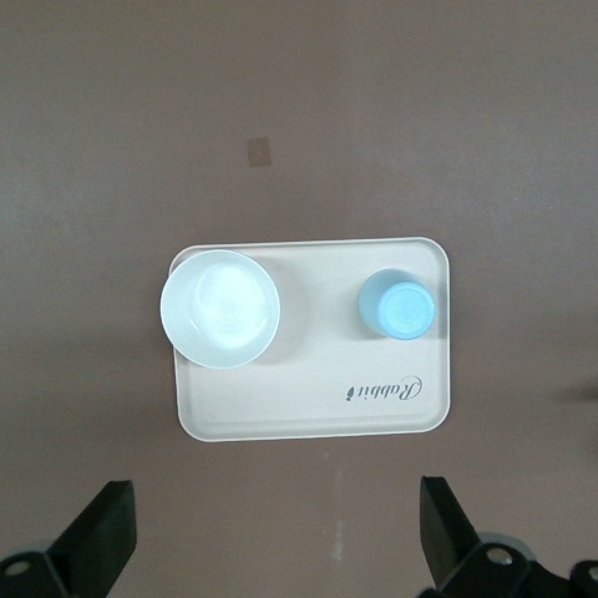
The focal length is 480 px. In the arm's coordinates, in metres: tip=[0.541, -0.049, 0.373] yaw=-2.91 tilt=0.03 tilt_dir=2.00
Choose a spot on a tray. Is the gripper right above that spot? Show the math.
Tray: pixel (329, 379)
Spot straight below the gripper: (299, 320)
Offset right in the image ≈ 0.033 m
Offset up in the image ≈ -0.067 m
Image right, in the arm's axes = (cos(yaw), sin(yaw)) = (cos(-2.91), sin(-2.91)) = (-0.973, -0.230)
Image up, in the arm's axes = (-sin(yaw), cos(yaw)) = (0.230, -0.973)
Move = offset right × image right + offset up × image up = 0.033 × (-0.973, -0.230) + (-0.067) × (0.230, -0.973) = (-0.048, 0.058) m
Goal = tip + move = (0.541, -0.049) + (-0.048, 0.058) = (0.493, 0.009) m
Length of the move = √((-0.048)² + 0.058²) = 0.075 m
Lined up (within 0.02 m)? 0.075 ≥ 0.02, so no
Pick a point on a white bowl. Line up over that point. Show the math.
White bowl: pixel (219, 302)
Spot straight below the gripper: (299, 320)
Offset right in the image ≈ -0.084 m
Offset up in the image ≈ 0.024 m
Image right, in the arm's axes = (cos(yaw), sin(yaw)) = (cos(-2.91), sin(-2.91)) = (-0.973, -0.230)
Image up, in the arm's axes = (-sin(yaw), cos(yaw)) = (0.230, -0.973)
Move = offset right × image right + offset up × image up = -0.084 × (-0.973, -0.230) + 0.024 × (0.230, -0.973) = (0.087, -0.004) m
Goal = tip + move = (0.541, -0.049) + (0.087, -0.004) = (0.628, -0.053) m
Length of the move = √(0.087² + (-0.004)²) = 0.087 m
Lined up to begin with (within 0.02 m)? 0.087 ≥ 0.02, so no
